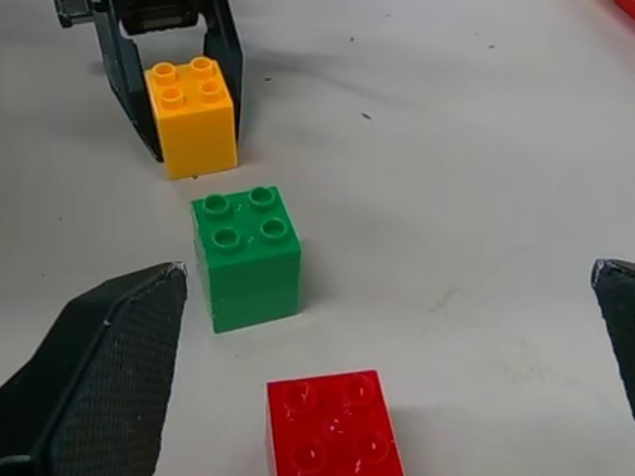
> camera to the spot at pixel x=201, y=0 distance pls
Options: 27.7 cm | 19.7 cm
27.7 cm
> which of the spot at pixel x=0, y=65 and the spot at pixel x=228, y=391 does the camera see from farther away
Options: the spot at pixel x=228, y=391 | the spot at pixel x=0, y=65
the spot at pixel x=0, y=65
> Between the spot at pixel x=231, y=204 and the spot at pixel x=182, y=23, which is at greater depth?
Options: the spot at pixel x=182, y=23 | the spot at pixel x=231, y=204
the spot at pixel x=182, y=23
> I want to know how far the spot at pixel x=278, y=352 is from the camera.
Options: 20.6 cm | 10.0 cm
20.6 cm
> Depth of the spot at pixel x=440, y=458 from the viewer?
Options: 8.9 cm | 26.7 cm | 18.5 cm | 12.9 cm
18.5 cm
